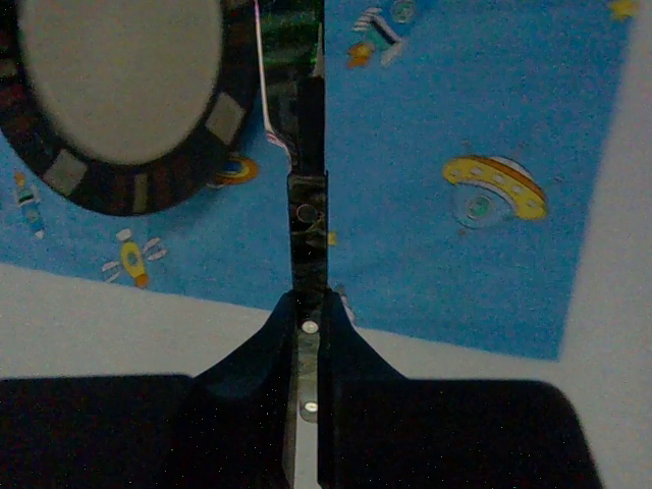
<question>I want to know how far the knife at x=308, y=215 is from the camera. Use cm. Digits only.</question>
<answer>12.5</answer>
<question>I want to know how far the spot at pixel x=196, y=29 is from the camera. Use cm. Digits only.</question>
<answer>23.0</answer>
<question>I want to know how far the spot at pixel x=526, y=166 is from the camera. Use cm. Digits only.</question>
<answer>20.2</answer>
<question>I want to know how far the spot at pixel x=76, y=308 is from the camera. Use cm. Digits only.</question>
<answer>33.4</answer>
